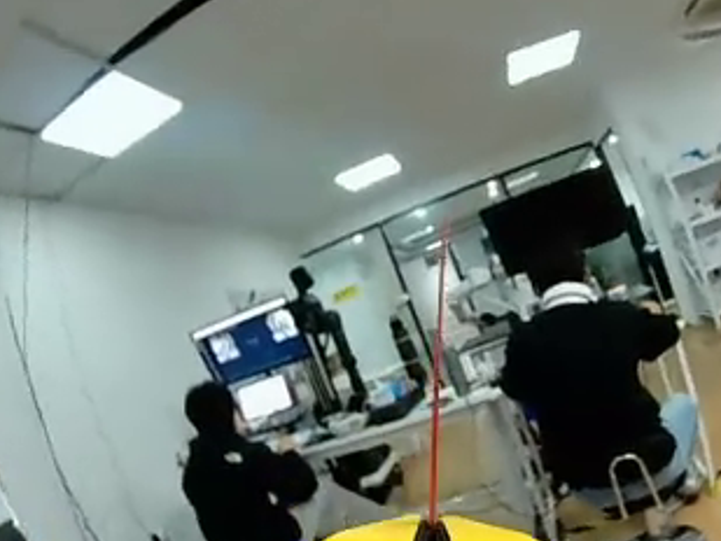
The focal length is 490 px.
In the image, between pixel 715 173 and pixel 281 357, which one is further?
pixel 715 173

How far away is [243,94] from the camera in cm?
269.8

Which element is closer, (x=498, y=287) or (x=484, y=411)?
(x=484, y=411)

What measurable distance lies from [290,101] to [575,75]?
2.591 meters

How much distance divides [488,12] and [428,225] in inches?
117.99

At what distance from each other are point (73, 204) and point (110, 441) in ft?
5.306

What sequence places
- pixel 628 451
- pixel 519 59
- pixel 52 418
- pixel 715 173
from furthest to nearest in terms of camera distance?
pixel 715 173
pixel 519 59
pixel 52 418
pixel 628 451

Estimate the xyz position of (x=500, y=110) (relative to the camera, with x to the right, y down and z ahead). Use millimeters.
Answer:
(1279, -1532, 4354)

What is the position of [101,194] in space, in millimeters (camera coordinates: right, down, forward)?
(-1851, -556, 3129)

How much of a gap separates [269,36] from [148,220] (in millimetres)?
2145

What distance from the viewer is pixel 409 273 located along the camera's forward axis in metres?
5.566

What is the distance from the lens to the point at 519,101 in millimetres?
4222

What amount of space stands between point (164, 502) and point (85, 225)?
1912 millimetres

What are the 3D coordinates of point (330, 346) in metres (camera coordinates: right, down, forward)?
(-0.240, 0.582, 3.784)

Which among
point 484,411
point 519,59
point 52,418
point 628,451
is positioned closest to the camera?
point 628,451

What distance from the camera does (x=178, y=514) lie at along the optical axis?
106.98 inches

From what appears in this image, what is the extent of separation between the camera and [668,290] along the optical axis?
517.9cm

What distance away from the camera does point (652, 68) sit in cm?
401.7

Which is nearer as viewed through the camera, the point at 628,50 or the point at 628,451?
the point at 628,451

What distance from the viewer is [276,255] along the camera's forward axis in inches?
235.25

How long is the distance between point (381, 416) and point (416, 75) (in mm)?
2329

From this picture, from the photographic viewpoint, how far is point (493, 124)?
4.690 meters

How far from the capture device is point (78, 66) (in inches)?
71.09
